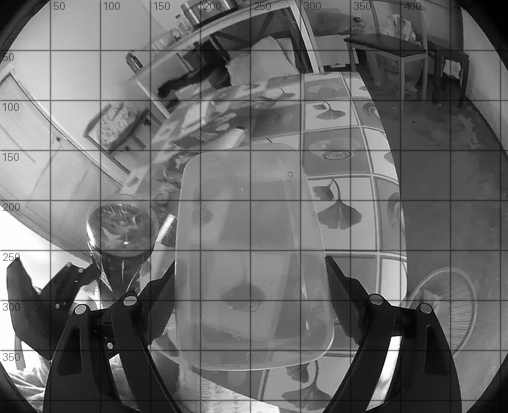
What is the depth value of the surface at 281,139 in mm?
308
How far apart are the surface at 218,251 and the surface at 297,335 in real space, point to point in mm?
76
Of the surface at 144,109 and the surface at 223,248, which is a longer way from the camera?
surface at 144,109
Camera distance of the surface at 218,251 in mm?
132
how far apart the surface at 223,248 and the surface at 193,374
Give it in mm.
192
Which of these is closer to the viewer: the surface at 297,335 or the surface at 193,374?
surface at 297,335
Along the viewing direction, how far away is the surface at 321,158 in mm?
255
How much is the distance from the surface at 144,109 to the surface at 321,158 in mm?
1626
